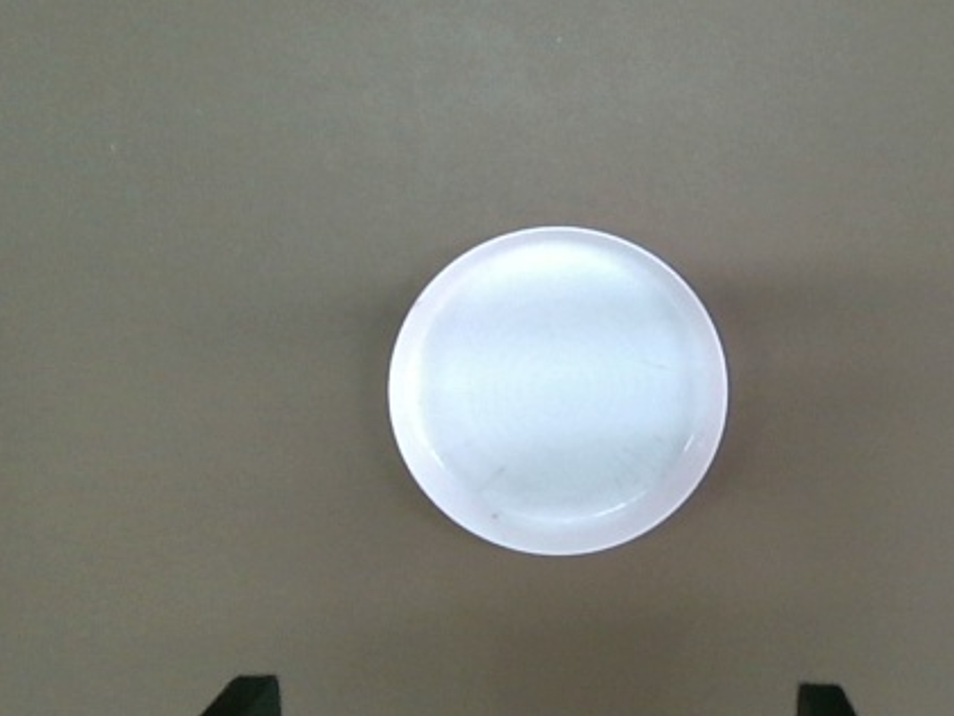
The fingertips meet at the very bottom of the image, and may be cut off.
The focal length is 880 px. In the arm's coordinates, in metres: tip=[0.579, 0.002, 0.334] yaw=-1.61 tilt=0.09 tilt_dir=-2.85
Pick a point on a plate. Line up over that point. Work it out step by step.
Plate: at (560, 381)
Going straight down, the gripper lands at: (559, 368)
Gap right in the picture ≈ 0.000 m
Gap up in the picture ≈ -0.007 m
Picture right, in the arm's axes = (cos(yaw), sin(yaw)) = (cos(-1.61), sin(-1.61)) = (-0.039, -0.999)
Picture up, in the arm's axes = (-sin(yaw), cos(yaw)) = (0.999, -0.039)
Move = gap right · picture right + gap up · picture up = 0.000 · (-0.039, -0.999) + (-0.007) · (0.999, -0.039) = (-0.007, 0.000) m
Target = tip + move = (0.579, 0.002) + (-0.007, 0.000) = (0.572, 0.002) m
Length of the move = √((-0.007)² + 0.000²) = 0.007 m
Already lined up (within 0.02 m)? 0.007 < 0.02, so yes
